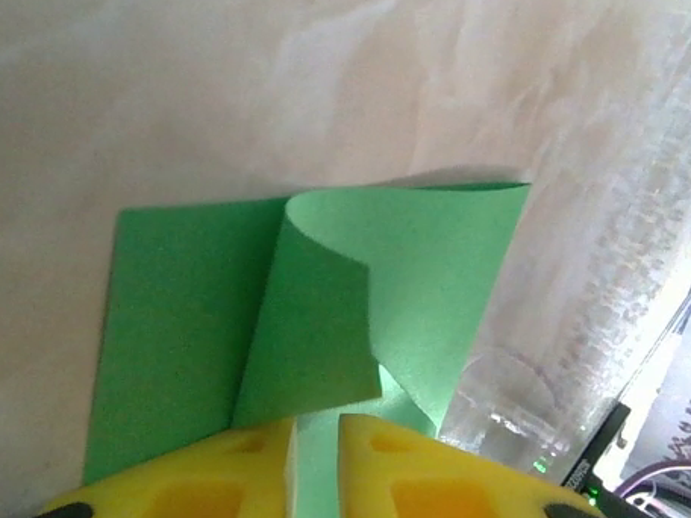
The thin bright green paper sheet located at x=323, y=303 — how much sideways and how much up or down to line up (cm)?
0.1 cm right; 3.0 cm up
